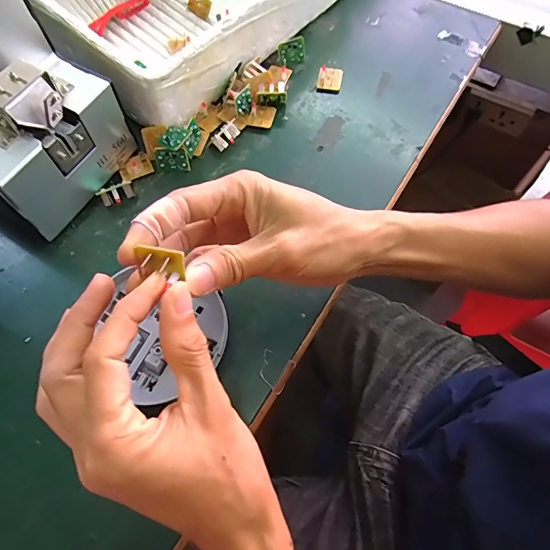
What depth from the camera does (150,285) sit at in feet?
0.601

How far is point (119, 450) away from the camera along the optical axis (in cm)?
16.1

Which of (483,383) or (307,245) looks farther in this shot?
(483,383)

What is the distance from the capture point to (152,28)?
421 mm

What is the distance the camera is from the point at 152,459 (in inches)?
6.48

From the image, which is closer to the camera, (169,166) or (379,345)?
(169,166)

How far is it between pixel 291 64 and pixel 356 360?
0.374 m

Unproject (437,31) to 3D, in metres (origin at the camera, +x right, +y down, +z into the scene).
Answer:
(0.182, -0.273, 0.446)

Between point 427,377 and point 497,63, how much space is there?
1.284ft

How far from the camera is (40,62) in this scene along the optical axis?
1.058ft

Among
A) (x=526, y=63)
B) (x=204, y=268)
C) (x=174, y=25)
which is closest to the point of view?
(x=204, y=268)

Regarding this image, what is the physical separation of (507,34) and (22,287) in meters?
0.574

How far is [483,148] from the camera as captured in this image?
76.9cm

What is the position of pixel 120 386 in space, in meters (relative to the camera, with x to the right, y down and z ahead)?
(-0.066, 0.048, 0.170)

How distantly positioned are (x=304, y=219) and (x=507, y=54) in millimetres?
427

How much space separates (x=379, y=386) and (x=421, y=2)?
1.529 feet

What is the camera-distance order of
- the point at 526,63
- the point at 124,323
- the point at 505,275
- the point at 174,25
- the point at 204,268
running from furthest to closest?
the point at 526,63
the point at 174,25
the point at 505,275
the point at 204,268
the point at 124,323

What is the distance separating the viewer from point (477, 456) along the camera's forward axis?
339 mm

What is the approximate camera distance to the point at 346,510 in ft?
1.464

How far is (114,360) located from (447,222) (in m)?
0.227

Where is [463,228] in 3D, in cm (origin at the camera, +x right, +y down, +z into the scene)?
(13.1, -3.2, 27.7)

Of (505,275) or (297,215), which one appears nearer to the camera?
(297,215)

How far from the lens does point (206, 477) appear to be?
0.174 meters
